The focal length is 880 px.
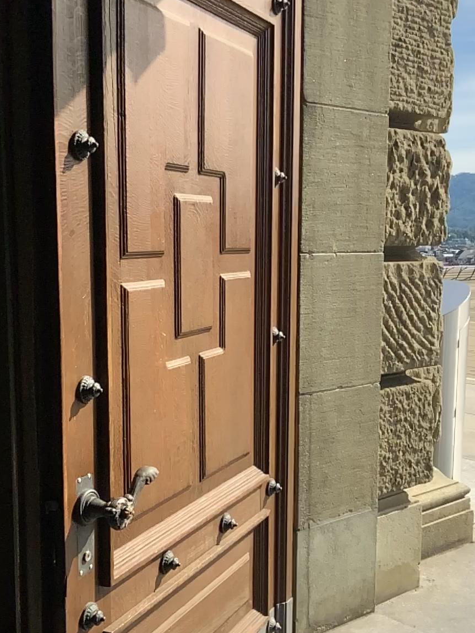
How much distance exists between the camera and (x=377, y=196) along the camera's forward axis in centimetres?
332

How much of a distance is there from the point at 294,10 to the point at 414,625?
2.30m

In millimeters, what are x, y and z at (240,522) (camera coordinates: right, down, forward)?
(11, 668, 2826)

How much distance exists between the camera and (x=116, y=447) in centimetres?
205

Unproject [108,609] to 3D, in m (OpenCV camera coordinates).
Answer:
(-0.30, 0.68, 2.01)

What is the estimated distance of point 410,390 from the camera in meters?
3.61

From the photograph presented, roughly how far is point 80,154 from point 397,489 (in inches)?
89.9

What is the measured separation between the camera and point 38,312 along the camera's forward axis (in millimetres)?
1823

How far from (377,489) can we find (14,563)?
190 centimetres

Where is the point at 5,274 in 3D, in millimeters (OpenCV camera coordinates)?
(-721, -129, 2779)

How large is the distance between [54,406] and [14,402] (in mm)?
86

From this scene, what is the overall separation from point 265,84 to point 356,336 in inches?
40.5

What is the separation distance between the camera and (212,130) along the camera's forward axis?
247 cm

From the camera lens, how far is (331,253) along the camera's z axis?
3.19m

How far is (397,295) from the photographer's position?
3491 millimetres

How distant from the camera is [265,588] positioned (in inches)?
120

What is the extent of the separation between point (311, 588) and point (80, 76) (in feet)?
7.14

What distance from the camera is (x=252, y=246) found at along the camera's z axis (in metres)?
2.79
